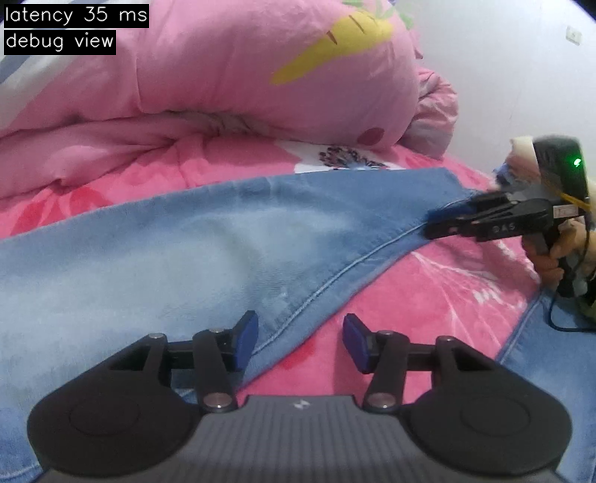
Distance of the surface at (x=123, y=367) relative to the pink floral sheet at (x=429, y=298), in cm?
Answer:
roughly 20.0 cm
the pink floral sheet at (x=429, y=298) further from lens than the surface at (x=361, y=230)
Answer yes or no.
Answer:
no
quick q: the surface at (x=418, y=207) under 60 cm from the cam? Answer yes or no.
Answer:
yes
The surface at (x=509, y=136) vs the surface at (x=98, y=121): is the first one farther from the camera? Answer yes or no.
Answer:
yes
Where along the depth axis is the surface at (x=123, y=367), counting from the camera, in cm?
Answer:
roughly 7.2 cm
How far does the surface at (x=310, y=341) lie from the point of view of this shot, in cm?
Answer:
roughly 15.6 cm
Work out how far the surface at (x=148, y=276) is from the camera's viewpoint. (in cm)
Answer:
roughly 15.6 cm
